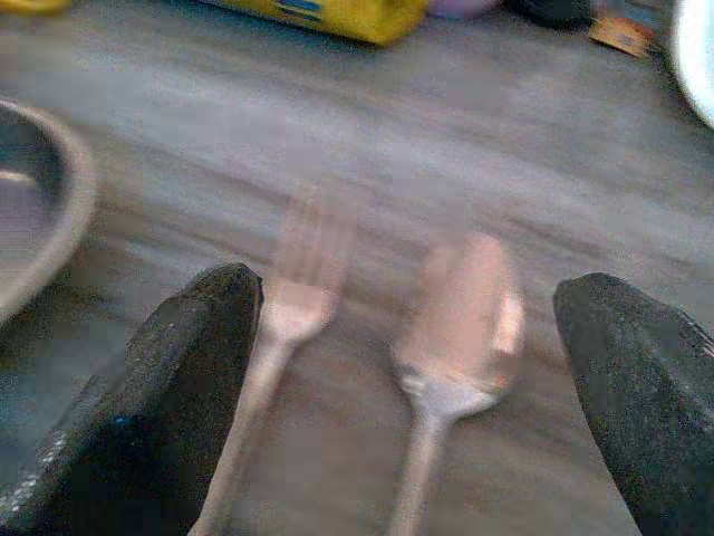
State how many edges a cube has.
A cube has 12 edges.
Tell me the distance between the camera and the spoon at pixel (452, 346). Roughly is fine.
6 inches.
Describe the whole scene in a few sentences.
A blurry close-up shows a fork on the left and a spoon on the right, resting on a gray-brown wood-grain surface between two black gripper fingers. Part of a round, dark dish-like object with a lighter rim is at the left edge, and a white curved object is at the upper right. Along the top edge are a yellow object with blue markings and a few other partly visible items.
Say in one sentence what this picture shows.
A metal fork and a metal spoon lie side by side on a grayish wood-grain surface, seen between two dark gripper fingers.
